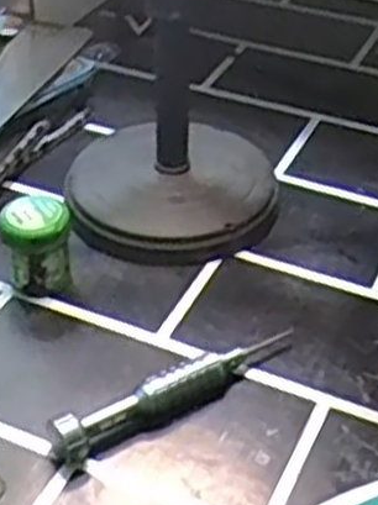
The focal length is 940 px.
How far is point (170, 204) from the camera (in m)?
0.46
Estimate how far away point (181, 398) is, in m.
0.36
